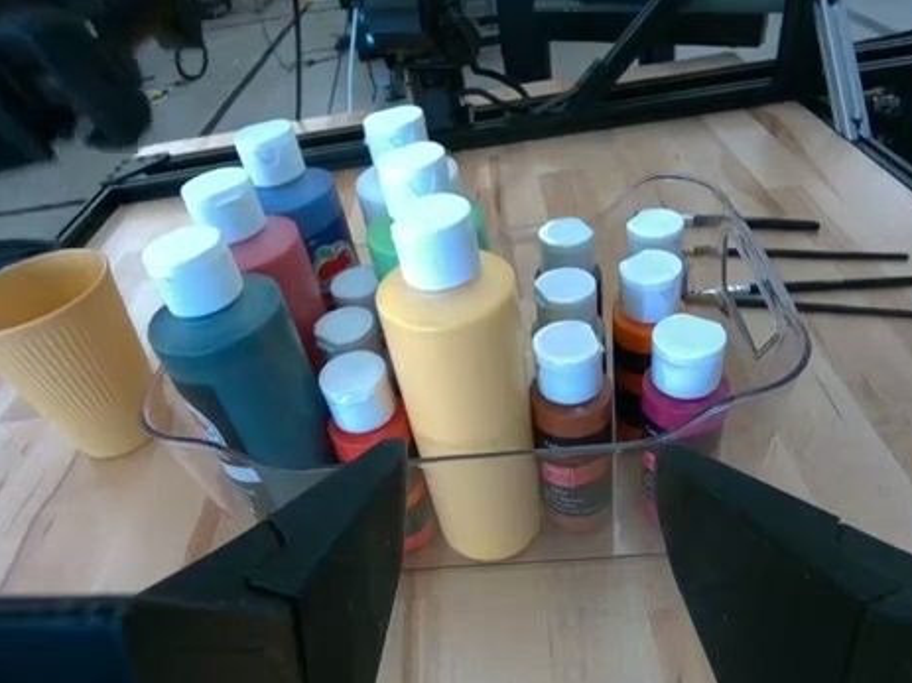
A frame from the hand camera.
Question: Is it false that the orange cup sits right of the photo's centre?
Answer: Yes.

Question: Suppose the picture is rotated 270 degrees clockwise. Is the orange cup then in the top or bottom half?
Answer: Bottom.

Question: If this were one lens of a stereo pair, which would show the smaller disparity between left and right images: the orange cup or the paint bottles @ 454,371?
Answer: The orange cup.

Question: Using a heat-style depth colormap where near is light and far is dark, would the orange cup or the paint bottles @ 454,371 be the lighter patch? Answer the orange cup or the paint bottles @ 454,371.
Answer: The paint bottles.

